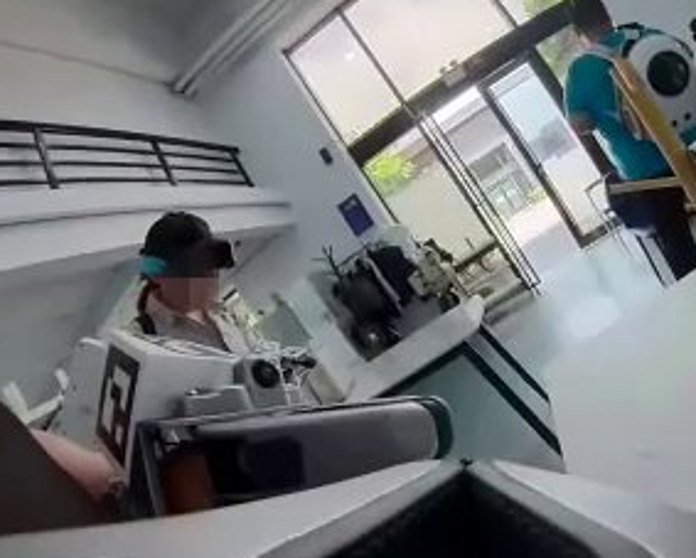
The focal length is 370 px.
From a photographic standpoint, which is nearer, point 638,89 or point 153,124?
point 638,89

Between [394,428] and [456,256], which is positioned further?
[456,256]

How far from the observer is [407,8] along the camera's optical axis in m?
3.85

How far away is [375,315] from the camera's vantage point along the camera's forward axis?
400.1cm

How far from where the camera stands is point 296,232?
4713 millimetres

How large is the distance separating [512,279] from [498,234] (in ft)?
1.75

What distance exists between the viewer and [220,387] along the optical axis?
216 millimetres

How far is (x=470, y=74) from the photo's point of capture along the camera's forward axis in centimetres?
373.1

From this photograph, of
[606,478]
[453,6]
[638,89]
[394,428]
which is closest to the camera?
[394,428]

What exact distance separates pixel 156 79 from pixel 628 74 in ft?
16.93

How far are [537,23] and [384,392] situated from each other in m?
4.26

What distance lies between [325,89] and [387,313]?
277.5 centimetres

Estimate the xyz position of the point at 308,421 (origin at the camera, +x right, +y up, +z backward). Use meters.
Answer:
(-0.017, -0.056, -0.149)

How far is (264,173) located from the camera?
4727 millimetres

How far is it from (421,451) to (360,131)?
4.57 meters

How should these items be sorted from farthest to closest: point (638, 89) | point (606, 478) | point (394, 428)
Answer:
point (606, 478) → point (638, 89) → point (394, 428)

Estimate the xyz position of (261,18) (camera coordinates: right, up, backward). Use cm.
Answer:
(-114.0, 292.9, -395.5)

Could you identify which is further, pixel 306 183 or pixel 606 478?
pixel 306 183

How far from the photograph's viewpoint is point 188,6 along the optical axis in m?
4.03

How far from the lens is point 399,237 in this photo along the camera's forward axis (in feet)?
13.11

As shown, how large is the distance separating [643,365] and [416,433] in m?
0.45

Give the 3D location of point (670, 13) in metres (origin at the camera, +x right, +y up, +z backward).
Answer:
(3.096, 2.923, -2.437)

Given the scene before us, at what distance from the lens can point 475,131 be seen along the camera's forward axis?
3850 mm
